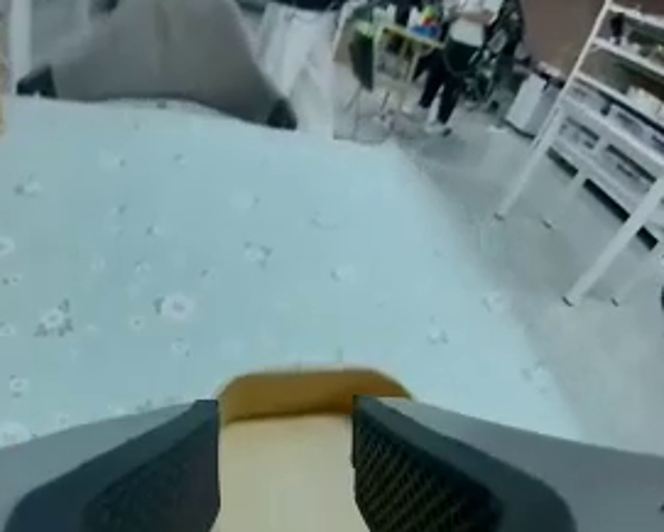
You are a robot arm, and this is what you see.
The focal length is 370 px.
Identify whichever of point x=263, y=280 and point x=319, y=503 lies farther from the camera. point x=263, y=280
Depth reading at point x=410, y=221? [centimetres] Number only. 41.3
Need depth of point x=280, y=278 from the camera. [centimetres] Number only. 29.1
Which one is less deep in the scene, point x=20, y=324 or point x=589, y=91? point x=20, y=324
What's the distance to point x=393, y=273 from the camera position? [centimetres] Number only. 34.1
